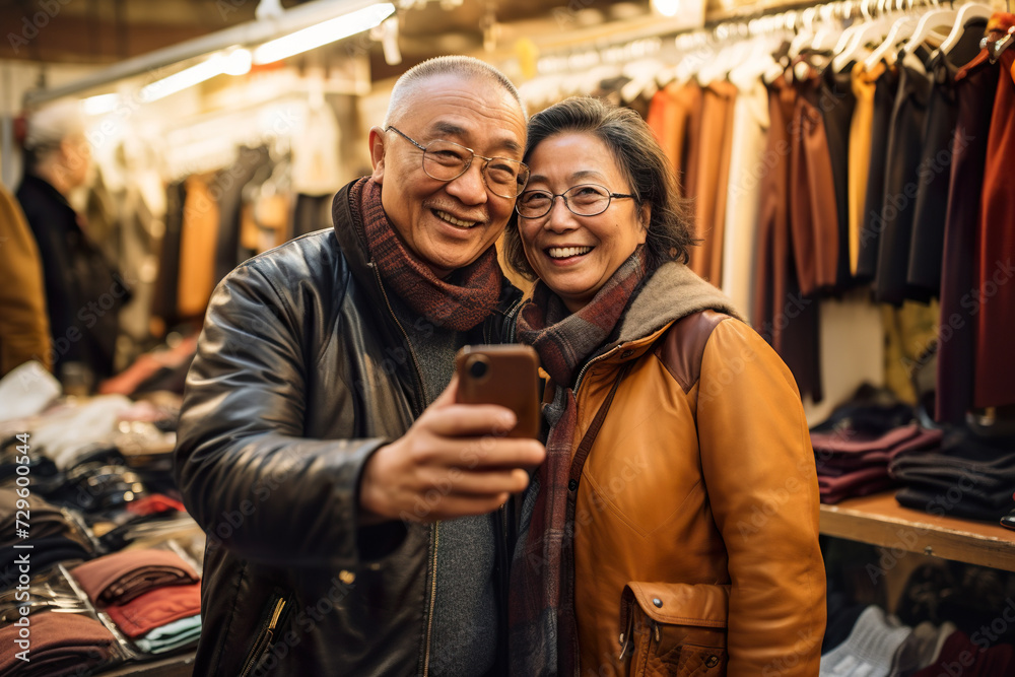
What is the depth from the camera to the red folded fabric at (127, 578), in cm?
202.7
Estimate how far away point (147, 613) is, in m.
1.915
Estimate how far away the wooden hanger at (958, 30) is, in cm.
221.7
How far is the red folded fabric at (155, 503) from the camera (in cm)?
257.8
